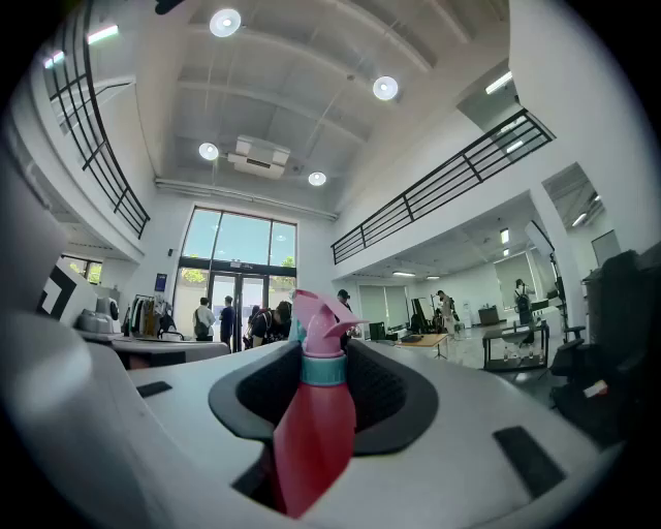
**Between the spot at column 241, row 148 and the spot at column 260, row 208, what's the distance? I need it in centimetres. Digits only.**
174.1

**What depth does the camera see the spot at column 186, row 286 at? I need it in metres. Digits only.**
3.064

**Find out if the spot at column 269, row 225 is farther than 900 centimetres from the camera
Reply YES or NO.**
NO.

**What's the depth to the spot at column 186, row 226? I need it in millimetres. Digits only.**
3226

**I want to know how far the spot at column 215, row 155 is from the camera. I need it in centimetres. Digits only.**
267.6

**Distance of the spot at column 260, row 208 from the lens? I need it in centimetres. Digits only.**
426.9

